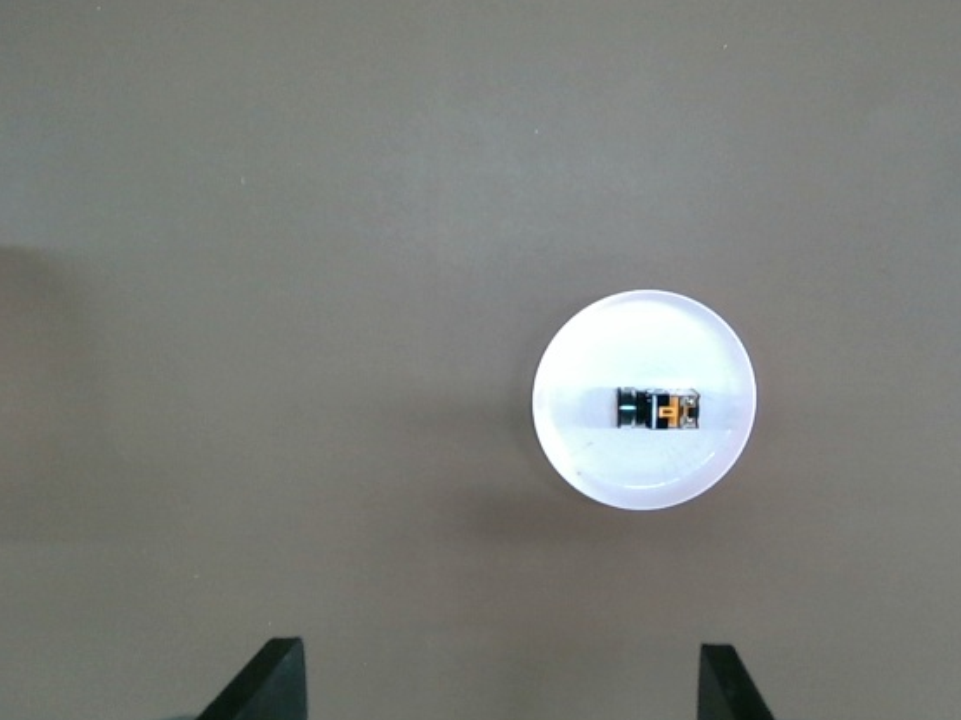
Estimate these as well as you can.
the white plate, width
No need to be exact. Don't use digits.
Nineteen centimetres

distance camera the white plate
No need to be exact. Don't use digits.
Fifty-six centimetres

